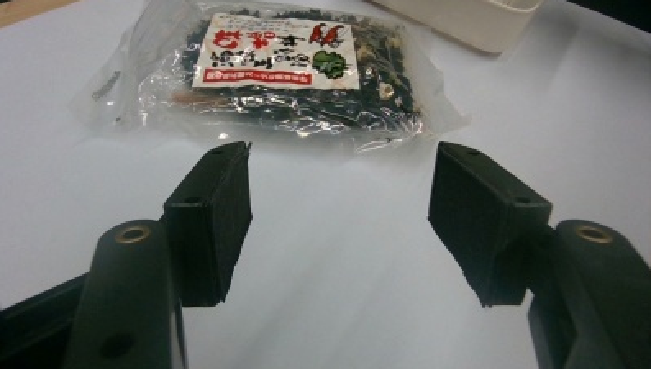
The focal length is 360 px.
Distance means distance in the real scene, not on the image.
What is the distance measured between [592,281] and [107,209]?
225mm

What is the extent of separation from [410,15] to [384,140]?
0.651ft

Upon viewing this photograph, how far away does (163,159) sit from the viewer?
0.232 m

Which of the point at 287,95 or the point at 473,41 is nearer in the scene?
the point at 287,95

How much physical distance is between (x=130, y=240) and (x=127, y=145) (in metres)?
0.190

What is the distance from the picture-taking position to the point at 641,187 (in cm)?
28.1

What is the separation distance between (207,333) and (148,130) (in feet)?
0.480

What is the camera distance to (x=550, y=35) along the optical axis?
0.415 metres

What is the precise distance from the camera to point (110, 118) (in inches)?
9.66

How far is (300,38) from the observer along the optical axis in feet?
0.960

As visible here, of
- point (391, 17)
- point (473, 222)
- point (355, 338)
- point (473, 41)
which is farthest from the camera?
point (391, 17)

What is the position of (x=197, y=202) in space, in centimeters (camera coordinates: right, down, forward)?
(-2.8, 0.4, 7.6)

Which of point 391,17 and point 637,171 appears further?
point 391,17

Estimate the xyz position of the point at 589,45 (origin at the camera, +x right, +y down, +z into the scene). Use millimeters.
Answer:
(305, -161, 414)

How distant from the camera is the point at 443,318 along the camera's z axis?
0.193m

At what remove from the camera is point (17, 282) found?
0.173m

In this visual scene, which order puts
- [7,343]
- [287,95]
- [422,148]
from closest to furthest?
[7,343]
[287,95]
[422,148]

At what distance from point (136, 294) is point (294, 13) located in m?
0.319

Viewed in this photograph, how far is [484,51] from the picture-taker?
0.371 metres

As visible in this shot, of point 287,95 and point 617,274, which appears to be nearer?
point 617,274

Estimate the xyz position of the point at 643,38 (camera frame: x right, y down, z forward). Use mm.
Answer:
(393, -180, 444)

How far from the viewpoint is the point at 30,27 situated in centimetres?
29.6

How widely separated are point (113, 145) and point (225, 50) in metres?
0.109
